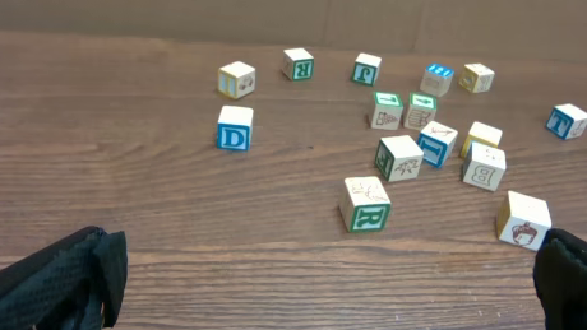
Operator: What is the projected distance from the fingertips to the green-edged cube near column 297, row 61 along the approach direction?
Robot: ~0.418 metres
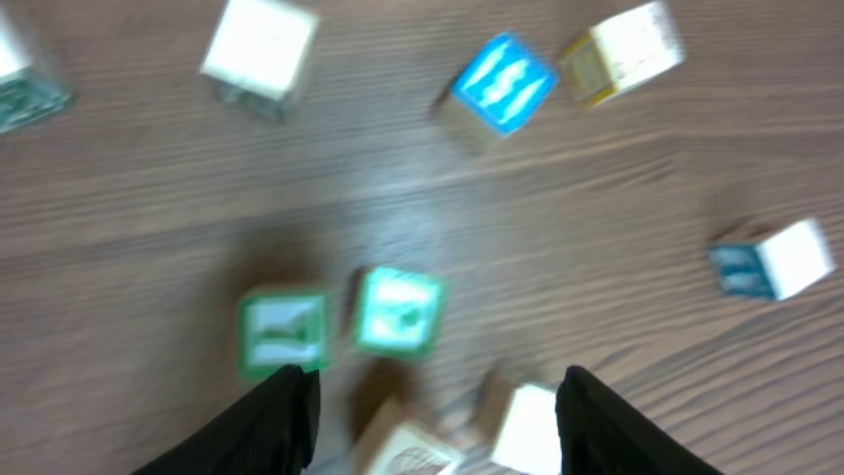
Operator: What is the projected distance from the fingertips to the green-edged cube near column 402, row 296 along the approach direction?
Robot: ~0.064 metres
